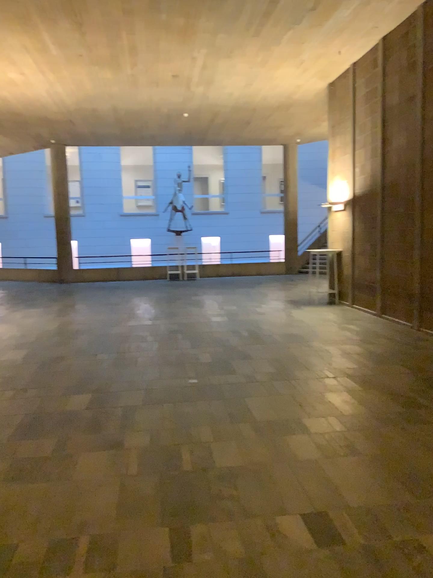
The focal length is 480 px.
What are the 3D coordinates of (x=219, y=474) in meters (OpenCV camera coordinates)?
(0.02, 1.23, 3.09)

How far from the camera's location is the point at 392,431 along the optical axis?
3.70 m

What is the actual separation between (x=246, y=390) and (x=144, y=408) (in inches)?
40.7

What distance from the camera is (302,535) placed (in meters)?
2.46

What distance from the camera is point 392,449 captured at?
11.1 feet

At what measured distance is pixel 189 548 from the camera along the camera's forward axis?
7.80ft

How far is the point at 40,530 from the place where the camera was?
8.36ft

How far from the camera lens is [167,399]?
14.7 feet

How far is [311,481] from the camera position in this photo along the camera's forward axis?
298 cm

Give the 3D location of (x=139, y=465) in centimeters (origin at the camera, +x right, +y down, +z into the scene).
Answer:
(-51, 123, 322)

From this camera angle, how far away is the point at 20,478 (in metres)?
3.09

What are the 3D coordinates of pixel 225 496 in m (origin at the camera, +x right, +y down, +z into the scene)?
(0.06, 1.26, 2.82)

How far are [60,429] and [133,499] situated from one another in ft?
4.24

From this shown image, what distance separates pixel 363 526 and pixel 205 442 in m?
1.35

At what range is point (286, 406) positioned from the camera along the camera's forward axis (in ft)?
14.0
